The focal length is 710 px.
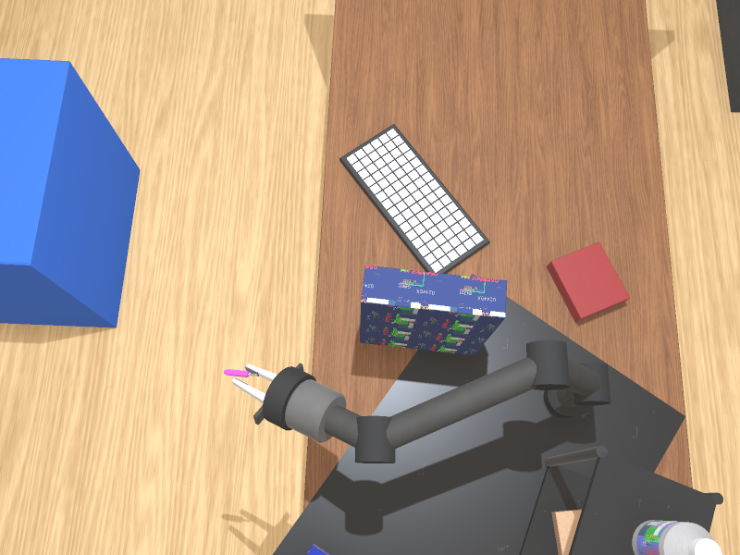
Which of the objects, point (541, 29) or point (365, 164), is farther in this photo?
point (541, 29)

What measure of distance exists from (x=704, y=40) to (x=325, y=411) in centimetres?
200.7

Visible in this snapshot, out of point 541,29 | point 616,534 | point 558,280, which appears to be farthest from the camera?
point 541,29

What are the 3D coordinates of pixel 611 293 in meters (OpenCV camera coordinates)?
(0.432, 0.029, 1.259)

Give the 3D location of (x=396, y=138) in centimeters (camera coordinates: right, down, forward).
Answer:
(5.1, -26.9, 136.2)

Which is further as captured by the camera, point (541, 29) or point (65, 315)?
point (65, 315)

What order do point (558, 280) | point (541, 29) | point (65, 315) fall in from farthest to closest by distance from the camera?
point (65, 315) > point (541, 29) > point (558, 280)

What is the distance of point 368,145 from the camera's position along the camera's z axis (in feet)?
4.450

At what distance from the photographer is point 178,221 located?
6.770ft

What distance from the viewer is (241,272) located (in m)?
2.020

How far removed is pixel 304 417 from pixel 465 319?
0.272m

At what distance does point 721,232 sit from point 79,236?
70.10 inches

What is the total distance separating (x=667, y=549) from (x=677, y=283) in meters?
1.376

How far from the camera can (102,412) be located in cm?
189.4

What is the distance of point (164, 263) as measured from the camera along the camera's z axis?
202.4 centimetres

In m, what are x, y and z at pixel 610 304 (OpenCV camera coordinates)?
(0.426, 0.048, 1.253)

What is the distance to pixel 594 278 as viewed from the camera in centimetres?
126.7

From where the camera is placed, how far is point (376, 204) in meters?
1.325

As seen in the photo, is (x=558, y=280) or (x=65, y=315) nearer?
(x=558, y=280)

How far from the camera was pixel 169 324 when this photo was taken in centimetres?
197.0

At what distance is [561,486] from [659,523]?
0.312 meters

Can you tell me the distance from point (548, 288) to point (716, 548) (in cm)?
59.1

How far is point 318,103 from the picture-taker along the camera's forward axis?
2192mm
